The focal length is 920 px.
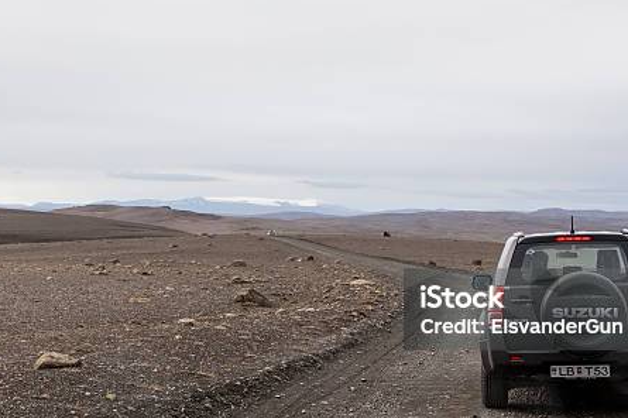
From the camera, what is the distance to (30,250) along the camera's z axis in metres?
55.6

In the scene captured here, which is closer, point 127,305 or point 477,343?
point 477,343

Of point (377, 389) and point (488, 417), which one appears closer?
point (488, 417)

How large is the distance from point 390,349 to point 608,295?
659 cm

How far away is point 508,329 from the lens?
9796 millimetres

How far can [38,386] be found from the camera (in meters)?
10.3

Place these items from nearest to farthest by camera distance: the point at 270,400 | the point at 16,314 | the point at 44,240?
the point at 270,400
the point at 16,314
the point at 44,240

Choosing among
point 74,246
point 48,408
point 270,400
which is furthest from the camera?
point 74,246

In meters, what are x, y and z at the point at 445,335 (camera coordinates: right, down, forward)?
(2.60, 2.50, 18.19)

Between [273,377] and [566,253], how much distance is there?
4238 mm

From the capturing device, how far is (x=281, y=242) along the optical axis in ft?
220

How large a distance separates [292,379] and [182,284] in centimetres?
1455

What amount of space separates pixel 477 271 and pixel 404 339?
22324 millimetres

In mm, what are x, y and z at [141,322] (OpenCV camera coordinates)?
(-3187, 2105, 17065)

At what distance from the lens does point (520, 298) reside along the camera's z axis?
32.1 ft

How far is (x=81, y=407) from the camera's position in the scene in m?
9.55

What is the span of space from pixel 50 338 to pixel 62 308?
5077 millimetres

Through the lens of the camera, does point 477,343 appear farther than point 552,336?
Yes

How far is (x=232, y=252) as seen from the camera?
51.6 metres

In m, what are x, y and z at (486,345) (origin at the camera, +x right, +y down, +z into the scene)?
(1.89, 1.49, 10.06)

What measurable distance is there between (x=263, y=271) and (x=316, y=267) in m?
4.32

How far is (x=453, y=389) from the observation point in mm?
11772

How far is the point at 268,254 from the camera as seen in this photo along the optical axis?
163 feet
